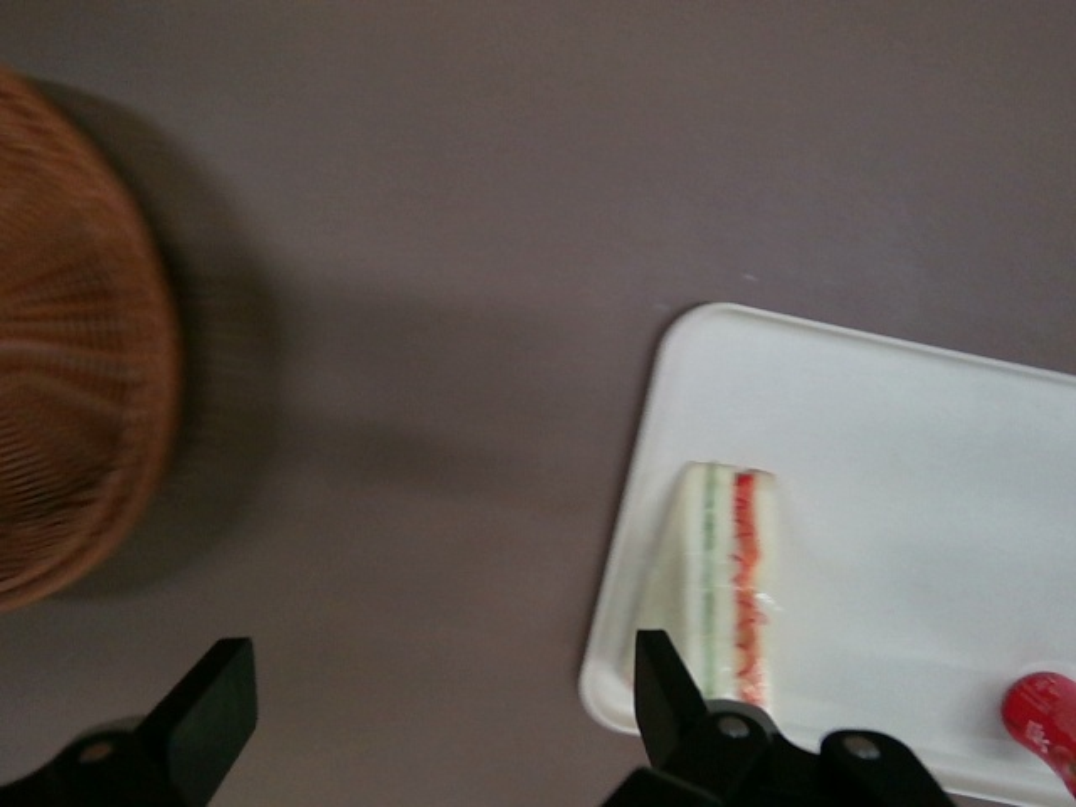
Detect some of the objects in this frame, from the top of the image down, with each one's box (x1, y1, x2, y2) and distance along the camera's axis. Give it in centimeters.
1. brown wicker basket: [0, 69, 180, 610], 35.6 cm
2. white tray: [580, 304, 1076, 807], 38.2 cm

